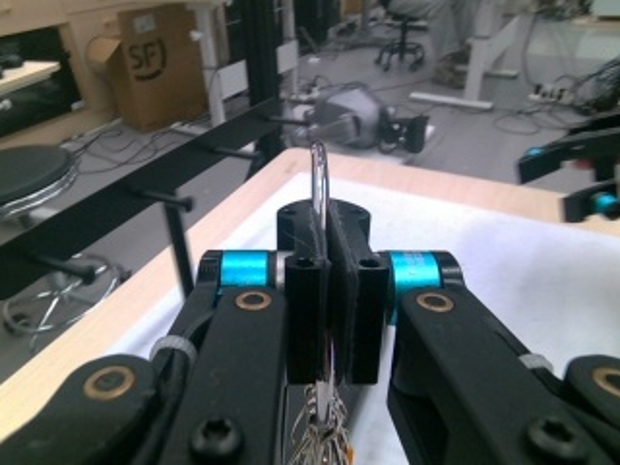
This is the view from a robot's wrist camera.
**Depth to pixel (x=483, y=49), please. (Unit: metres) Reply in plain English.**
Pixel (x=483, y=49) lies at roughly 2.49 meters from the camera.

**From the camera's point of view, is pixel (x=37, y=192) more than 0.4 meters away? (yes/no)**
yes

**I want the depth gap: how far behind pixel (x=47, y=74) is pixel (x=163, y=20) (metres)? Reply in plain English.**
The distance from the camera to pixel (x=163, y=20) exceeds that to pixel (x=47, y=74) by 0.94 meters.

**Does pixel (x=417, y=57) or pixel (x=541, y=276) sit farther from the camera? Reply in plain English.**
Of pixel (x=417, y=57) and pixel (x=541, y=276), the more remote from the camera is pixel (x=417, y=57).

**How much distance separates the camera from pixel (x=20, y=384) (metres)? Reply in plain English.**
The z-distance from the camera to pixel (x=20, y=384) is 0.36 meters.

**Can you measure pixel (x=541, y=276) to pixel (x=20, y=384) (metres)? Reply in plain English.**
Going straight from pixel (x=541, y=276) to pixel (x=20, y=384) covers 0.51 meters.

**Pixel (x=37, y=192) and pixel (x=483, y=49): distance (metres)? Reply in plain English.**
The distance from pixel (x=37, y=192) to pixel (x=483, y=49) is 2.46 meters.

